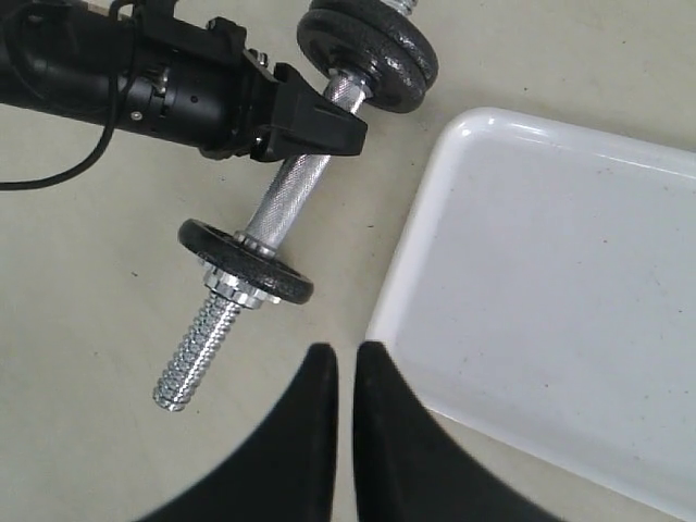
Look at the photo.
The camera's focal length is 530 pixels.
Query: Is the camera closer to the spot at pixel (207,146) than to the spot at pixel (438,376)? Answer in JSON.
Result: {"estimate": true}
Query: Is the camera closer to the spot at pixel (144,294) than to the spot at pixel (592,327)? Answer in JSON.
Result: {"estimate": false}
